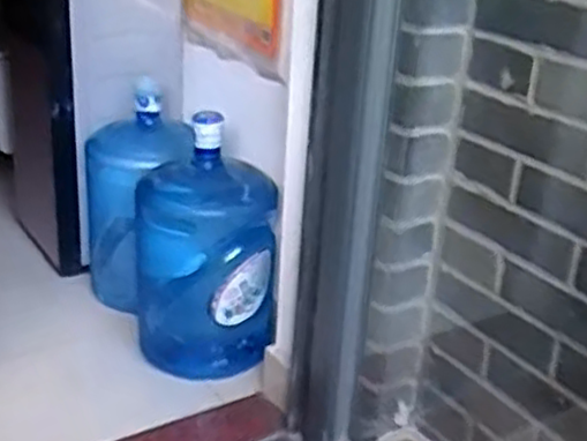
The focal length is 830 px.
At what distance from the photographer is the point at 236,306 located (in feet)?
5.22

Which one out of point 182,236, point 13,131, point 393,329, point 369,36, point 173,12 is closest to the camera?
point 369,36

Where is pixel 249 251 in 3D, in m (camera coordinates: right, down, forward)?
(-0.082, 0.058, 1.557)

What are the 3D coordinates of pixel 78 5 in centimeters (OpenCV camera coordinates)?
(-48.3, -48.5, 187.3)

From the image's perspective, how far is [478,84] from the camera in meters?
1.13

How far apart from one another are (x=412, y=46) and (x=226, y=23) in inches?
29.77

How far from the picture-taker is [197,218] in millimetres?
1497

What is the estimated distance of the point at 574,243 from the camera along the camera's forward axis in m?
1.08

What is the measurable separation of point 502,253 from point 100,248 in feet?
3.08

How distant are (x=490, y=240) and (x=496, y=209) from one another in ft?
0.16

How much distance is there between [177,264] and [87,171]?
1.504 ft

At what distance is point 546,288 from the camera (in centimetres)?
111.9

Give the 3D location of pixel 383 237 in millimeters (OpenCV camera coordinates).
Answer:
(134, 25, 1225)

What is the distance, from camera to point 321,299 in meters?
1.37

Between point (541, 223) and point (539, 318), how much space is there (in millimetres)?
130

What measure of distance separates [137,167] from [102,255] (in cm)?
23.7

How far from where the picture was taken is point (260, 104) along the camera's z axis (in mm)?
1748

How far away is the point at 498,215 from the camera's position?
46.52 inches

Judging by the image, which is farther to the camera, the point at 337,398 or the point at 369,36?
the point at 337,398

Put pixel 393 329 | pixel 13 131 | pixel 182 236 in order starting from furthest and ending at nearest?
pixel 13 131, pixel 182 236, pixel 393 329

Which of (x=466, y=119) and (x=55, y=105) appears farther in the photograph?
(x=55, y=105)

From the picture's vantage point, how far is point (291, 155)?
1420mm
